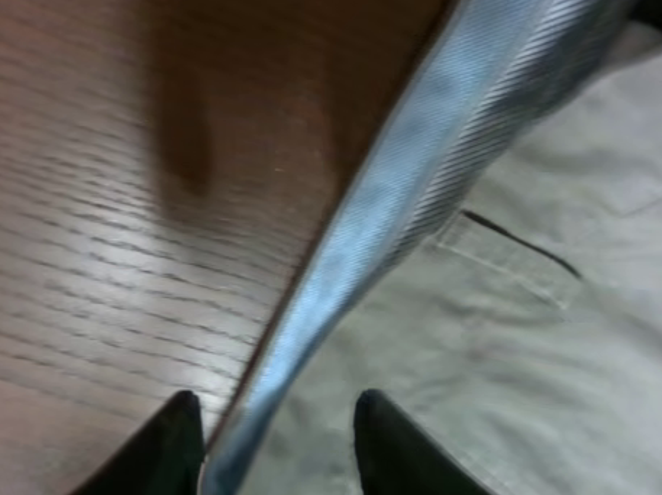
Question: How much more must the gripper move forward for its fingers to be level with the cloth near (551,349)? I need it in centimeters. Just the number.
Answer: 6

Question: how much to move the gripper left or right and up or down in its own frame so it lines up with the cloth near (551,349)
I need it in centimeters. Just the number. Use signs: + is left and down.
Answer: [-9, 3]

